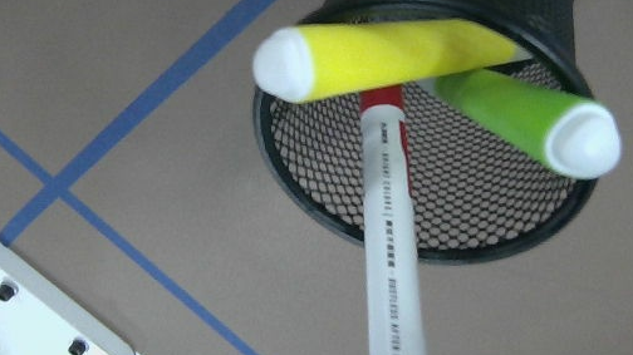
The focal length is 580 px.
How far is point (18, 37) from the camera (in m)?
0.289
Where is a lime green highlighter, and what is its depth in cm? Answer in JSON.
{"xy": [564, 129], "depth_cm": 10.6}
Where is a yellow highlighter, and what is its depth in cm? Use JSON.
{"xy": [307, 63], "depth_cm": 11.1}
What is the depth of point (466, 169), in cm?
19.8
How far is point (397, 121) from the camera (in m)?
0.160
